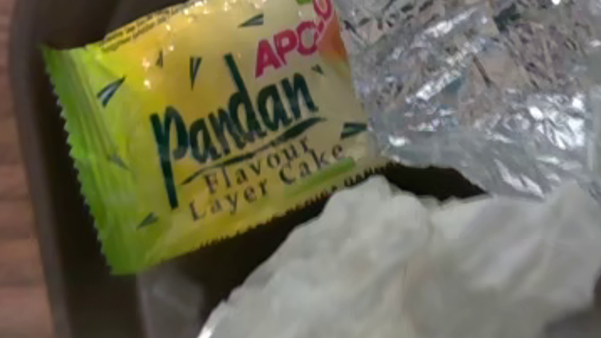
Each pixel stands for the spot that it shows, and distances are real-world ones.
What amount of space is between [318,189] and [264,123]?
0.020 meters

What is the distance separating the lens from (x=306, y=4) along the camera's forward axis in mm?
126

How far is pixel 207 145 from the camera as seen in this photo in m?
0.131

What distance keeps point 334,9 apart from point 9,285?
0.110 meters

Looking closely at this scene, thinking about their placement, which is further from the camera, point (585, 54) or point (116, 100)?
point (116, 100)

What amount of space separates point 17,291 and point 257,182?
0.074 m

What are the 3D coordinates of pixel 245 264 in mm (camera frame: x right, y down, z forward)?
(-13, 24, 137)

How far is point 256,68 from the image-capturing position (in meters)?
0.129

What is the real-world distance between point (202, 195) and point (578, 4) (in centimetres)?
9.1

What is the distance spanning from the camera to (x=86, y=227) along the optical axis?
0.144 meters

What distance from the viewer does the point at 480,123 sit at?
110 mm

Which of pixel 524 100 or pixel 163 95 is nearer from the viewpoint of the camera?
pixel 524 100

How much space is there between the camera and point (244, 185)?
0.425 feet

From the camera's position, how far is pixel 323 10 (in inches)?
4.91

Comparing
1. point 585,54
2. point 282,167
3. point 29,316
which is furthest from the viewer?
point 29,316

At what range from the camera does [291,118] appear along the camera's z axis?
128 mm

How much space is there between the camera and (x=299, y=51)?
0.127 m

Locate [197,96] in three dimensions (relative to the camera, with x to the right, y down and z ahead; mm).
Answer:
(-24, -16, 132)

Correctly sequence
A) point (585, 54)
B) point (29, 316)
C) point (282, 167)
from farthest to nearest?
point (29, 316), point (282, 167), point (585, 54)

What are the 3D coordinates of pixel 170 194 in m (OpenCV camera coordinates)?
(-0.030, 0.006, 0.131)

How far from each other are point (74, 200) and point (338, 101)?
0.072 metres

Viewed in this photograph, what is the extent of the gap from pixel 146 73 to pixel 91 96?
0.014 m
